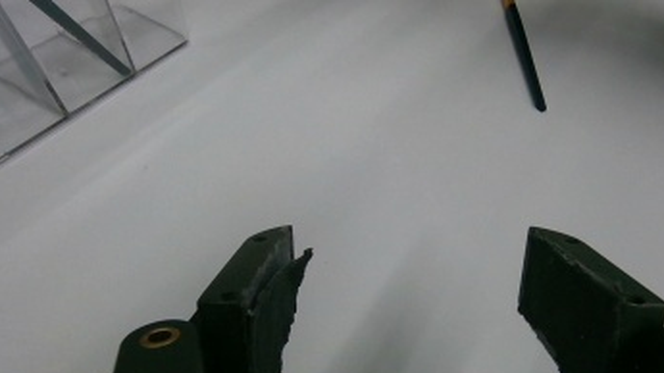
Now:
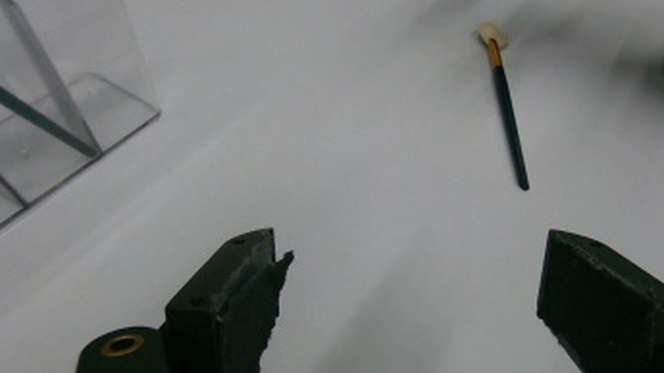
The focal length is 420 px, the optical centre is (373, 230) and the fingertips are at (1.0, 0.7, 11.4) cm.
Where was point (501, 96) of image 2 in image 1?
[515, 28]
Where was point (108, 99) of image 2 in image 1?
[139, 27]
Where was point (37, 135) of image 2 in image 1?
[77, 56]
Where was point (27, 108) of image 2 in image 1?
[76, 26]
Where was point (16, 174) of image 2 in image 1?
[60, 85]
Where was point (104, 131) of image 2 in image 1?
[139, 52]
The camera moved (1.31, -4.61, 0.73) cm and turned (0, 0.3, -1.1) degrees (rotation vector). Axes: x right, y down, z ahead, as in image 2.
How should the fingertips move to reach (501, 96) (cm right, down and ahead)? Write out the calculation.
Same point in image 1: (515, 28)
Lens distortion: small
With the camera's turn undone = (515, 28) rotated by (0, -0.3, 1.1) degrees = (516, 31)
Disparity in y = 31 - 96 = -65 px
Pixels from centre = 31 - 230 = -199 px
Depth = (focal length · move down - pixels from centre · move ahead) / disparity = (420 · (-4.61) - (-199) · 0.73) / (-65) = (-1936.2 - (-145.27)) / (-65) = -1790.93 / (-65) = 27.6 cm
Right of the camera ≈ 8.5 cm
Down from the camera ≈ -9.0 cm
From the fingertips = (right, down, depth) - fingertips = (8.5, -9.0, 27.6) - (1.0, 0.7, 11.4) = (7.5, -9.7, 16.2) cm
Is that point where the fingertips would close? no
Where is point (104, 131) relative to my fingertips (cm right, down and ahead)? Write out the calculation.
Same point in image 1: (139, 52)
Lens distortion: small
With the camera's turn undone = (139, 52) rotated by (0, -0.3, 1.1) degrees = (140, 47)
Disparity in y = 47 - 131 = -84 px
Pixels from centre = 47 - 230 = -183 px
Depth = (focal length · move down - pixels from centre · move ahead) / disparity = (420 · (-4.61) - (-183) · 0.73) / (-84) = (-1936.2 - (-133.59)) / (-84) = -1802.61 / (-84) = 21.5 cm
Right of the camera = (x - centre x) · depth / focal length = (104 - 373) · 21.5 / 420 = -13.8 cm
Down from the camera = (y - centre y) · depth / focal length = (131 - 230) · 21.5 / 420 = -5.1 cm
From the fingertips = (right, down, depth) - fingertips = (-13.8, -5.1, 21.5) - (1.0, 0.7, 11.4) = (-14.8, -5.8, 10.1) cm
Is that point where the fingertips would close? no
